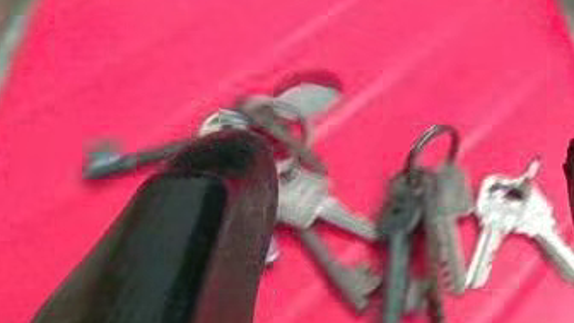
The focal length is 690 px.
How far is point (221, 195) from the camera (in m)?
0.072
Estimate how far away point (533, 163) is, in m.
0.268
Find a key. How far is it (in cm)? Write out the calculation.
Location: (354, 281)
Opposite edges: (302, 229), (368, 294)
Apparent span = √((368 - 302)² + (294 - 229)²) = 93 px
Real span ≈ 3.2 cm
Depth = focal length · real span / apparent span = 690 · 3.2 / 93 = 23.7 cm
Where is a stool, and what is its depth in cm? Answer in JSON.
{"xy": [156, 24], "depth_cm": 31.0}
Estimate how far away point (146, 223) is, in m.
0.067
